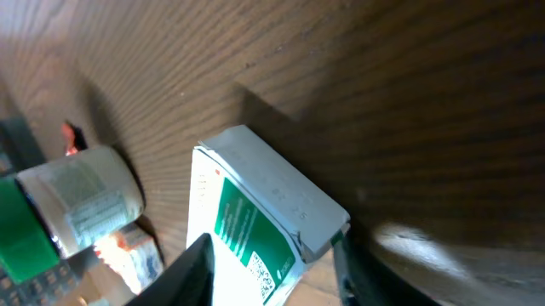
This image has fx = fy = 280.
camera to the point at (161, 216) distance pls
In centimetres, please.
20.5
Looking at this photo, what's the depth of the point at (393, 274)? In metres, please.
0.062
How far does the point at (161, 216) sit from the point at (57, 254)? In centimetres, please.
6.6
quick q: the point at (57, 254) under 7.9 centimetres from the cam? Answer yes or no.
No.
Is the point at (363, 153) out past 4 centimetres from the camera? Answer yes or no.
Yes.
